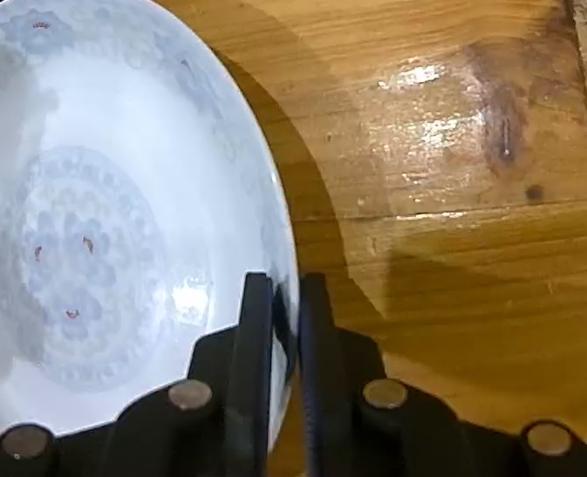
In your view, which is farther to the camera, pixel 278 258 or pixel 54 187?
pixel 54 187

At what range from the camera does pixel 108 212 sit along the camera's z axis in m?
0.157

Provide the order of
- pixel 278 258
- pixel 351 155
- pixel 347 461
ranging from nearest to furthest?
pixel 347 461 < pixel 278 258 < pixel 351 155

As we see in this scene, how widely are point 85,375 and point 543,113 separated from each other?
0.527 ft

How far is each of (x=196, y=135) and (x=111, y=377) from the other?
8.4 cm

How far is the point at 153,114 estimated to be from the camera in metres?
0.145

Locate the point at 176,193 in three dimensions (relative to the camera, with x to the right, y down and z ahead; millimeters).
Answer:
(-32, -12, 146)

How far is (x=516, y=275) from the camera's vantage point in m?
0.127

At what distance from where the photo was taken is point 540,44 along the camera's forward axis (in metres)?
0.120

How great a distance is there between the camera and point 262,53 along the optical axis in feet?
0.483

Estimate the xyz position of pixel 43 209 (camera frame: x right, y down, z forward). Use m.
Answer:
(-0.085, -0.008, 0.169)

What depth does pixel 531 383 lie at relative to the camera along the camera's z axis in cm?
12.7

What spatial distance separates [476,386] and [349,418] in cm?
6.8

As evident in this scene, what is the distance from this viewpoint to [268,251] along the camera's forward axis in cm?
12.8

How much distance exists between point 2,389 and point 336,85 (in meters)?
0.164

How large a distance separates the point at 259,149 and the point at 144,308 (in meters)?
0.069

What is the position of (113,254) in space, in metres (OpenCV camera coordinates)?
(-0.055, 0.006, 0.157)

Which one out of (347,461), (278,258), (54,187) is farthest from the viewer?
(54,187)

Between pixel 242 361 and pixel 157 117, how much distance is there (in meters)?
0.084

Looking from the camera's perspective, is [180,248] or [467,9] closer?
[467,9]

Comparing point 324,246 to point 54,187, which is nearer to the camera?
point 324,246

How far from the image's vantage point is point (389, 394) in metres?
0.080

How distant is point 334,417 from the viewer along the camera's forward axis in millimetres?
78
